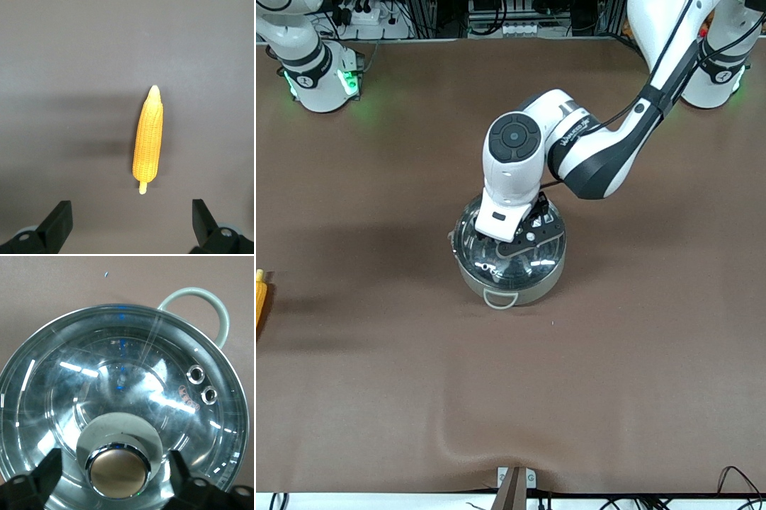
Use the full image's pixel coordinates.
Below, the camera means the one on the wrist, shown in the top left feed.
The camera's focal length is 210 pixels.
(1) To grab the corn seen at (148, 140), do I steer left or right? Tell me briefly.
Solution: Should be right.
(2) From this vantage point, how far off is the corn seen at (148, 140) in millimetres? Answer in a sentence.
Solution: The corn seen at (148, 140) sits about 372 millimetres away.
